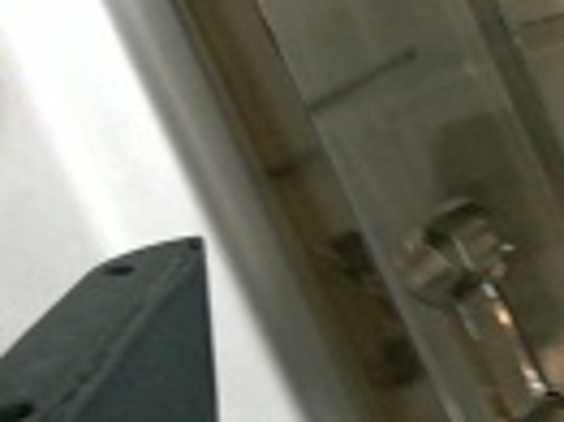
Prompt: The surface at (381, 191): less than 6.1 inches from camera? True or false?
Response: false

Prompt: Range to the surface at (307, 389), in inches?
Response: Maybe 8.0 inches.

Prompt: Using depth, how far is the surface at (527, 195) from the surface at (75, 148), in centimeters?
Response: Estimated: 8.6 centimeters.

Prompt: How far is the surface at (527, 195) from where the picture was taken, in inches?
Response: 7.0 inches.

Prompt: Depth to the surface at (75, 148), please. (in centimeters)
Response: 18.3 centimeters.

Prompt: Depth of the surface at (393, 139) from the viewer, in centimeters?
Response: Looks like 19.3 centimeters.

